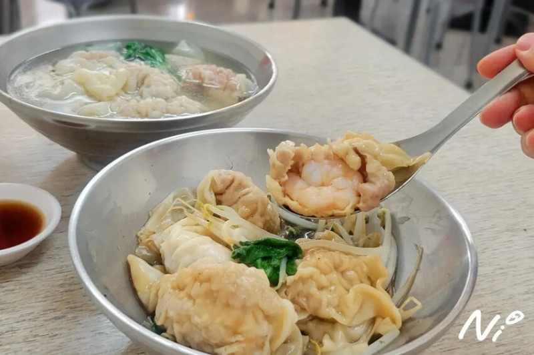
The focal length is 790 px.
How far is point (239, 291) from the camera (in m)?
0.306
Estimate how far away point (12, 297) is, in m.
0.357
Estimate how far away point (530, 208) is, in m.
0.449
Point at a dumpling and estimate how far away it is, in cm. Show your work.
Position in the image: (326, 179)
Endpoints: (269, 173), (394, 184)
Size in the image = √((394 − 269)² + (184 − 173)²) = 125 px
True size ≈ 5.7 cm
Depth = focal length × true size ÷ size in the image = 790 × 5.7 ÷ 125 = 36.0 cm
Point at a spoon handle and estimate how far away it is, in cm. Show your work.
Position in the image: (465, 110)
Endpoints: (408, 153), (522, 67)
Size in the image = √((522 − 408)² + (153 − 67)²) = 143 px
True size ≈ 6.9 cm
Depth = focal length × true size ÷ size in the image = 790 × 6.9 ÷ 143 = 38.1 cm
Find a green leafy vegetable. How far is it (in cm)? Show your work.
Position in the image: (269, 255)
Endpoints: (232, 251), (302, 257)
Size in the image = √((302 − 232)² + (257 − 251)²) = 70 px
True size ≈ 3.0 cm
Depth = focal length × true size ÷ size in the image = 790 × 3.0 ÷ 70 = 33.9 cm
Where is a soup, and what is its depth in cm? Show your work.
Position in the image: (131, 80)
Endpoints: (9, 80), (253, 80)
Size in the image = 253 − 9 = 244 px
True size ≈ 14.9 cm
Depth = focal length × true size ÷ size in the image = 790 × 14.9 ÷ 244 = 48.2 cm
